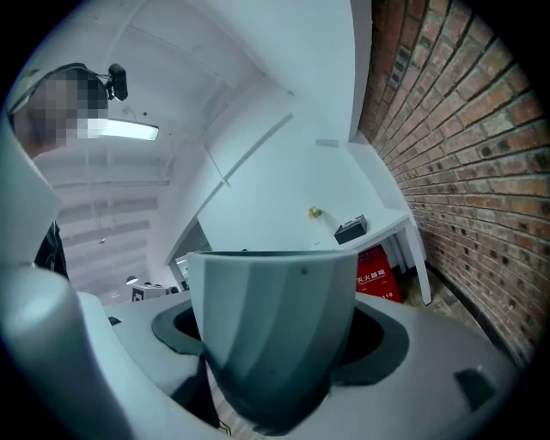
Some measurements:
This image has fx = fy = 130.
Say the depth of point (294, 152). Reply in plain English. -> Measured from the camera, point (294, 152) is 4.3 ft away.
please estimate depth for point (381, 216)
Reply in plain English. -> The distance between the lens and point (381, 216) is 2.6 ft.
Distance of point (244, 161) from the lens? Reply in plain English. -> Measured from the camera, point (244, 161) is 5.2 ft away.
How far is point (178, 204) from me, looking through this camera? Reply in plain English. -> The depth at point (178, 204) is 7.8 ft.
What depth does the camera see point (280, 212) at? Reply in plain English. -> Point (280, 212) sits 4.9 ft from the camera.
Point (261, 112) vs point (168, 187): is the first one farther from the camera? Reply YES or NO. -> NO
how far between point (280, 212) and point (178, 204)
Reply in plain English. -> Taking depth into account, point (280, 212) and point (178, 204) are 7.6 ft apart.
